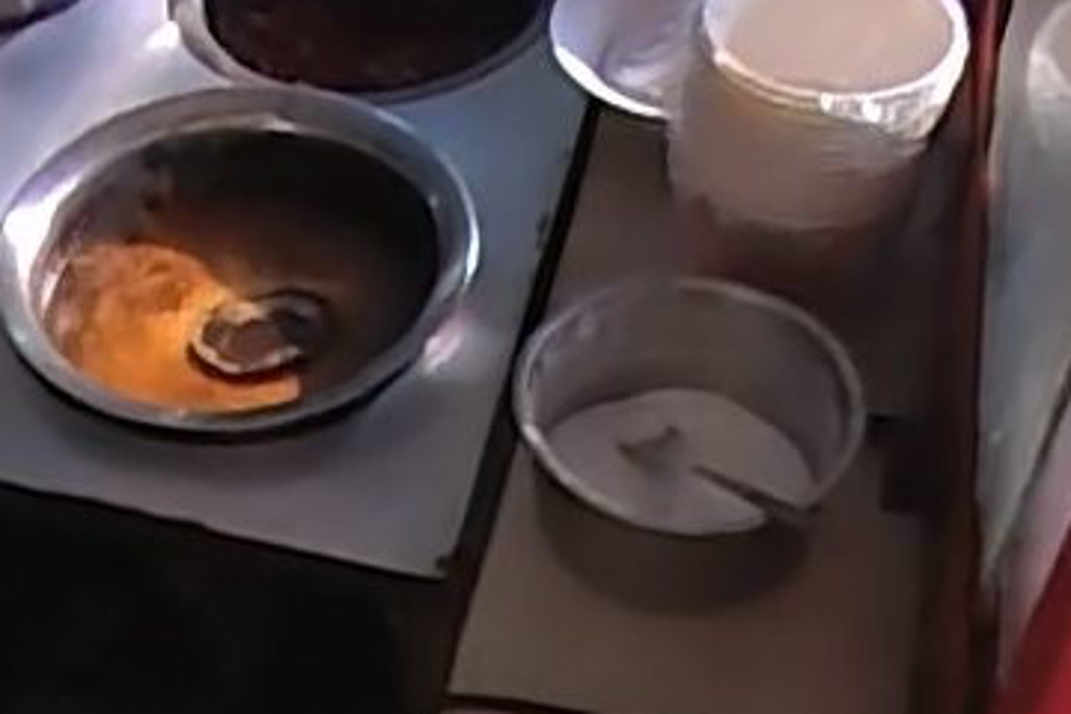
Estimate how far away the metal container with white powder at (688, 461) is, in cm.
81.7
